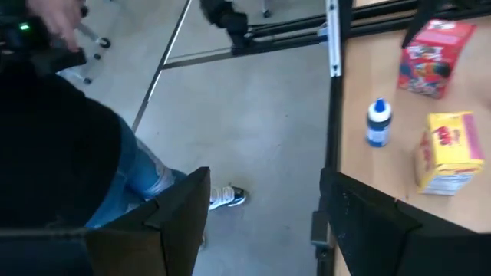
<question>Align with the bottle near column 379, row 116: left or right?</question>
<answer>right</answer>
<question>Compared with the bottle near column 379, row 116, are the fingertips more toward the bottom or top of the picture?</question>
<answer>bottom</answer>
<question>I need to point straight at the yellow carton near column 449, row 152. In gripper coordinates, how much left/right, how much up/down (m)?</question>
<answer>0.213 m right and 0.056 m down</answer>
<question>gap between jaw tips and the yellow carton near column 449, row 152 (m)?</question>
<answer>0.267 m</answer>
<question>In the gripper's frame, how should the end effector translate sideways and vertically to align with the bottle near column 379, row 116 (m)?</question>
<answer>0.181 m right and 0.042 m down</answer>
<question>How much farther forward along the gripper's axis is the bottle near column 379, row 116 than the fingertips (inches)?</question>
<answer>9.7 in</answer>
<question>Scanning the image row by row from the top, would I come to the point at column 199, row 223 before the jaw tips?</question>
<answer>no</answer>
